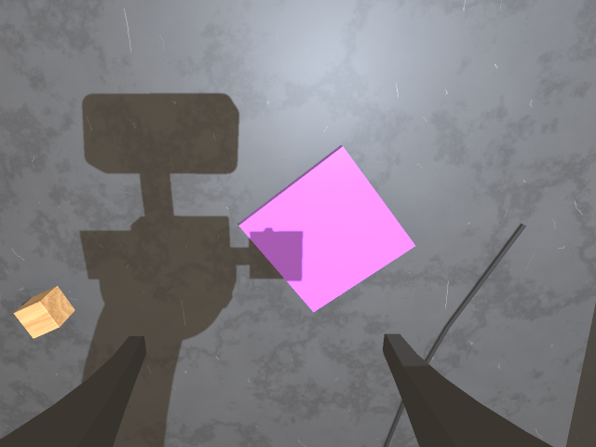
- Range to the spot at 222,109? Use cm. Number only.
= 29.0
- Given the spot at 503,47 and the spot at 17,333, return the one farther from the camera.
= spot at 17,333
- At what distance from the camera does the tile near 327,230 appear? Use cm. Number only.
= 31.8
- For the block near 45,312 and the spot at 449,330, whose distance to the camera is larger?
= spot at 449,330
